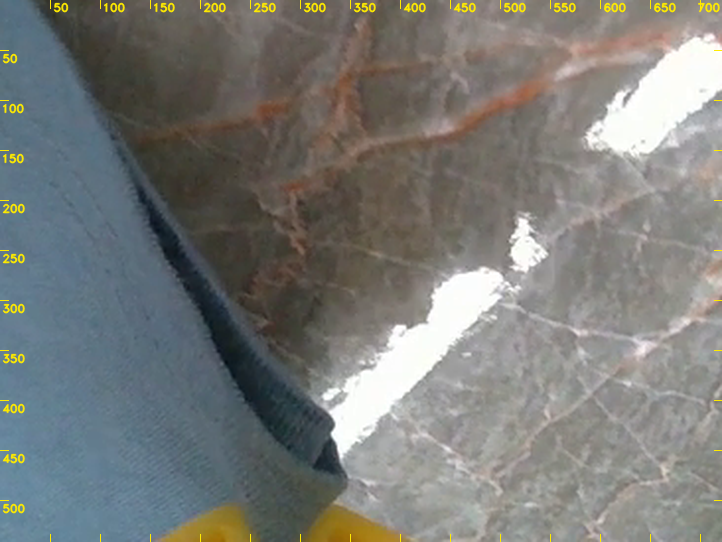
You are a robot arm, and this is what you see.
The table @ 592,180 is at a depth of 11 centimeters.
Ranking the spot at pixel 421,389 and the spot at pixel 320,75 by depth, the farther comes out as the spot at pixel 421,389.
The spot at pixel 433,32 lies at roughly 10 centimeters from the camera.
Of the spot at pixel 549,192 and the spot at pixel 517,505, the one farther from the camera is the spot at pixel 517,505.
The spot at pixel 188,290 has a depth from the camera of 10 centimeters.
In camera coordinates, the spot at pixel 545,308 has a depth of 11 centimeters.
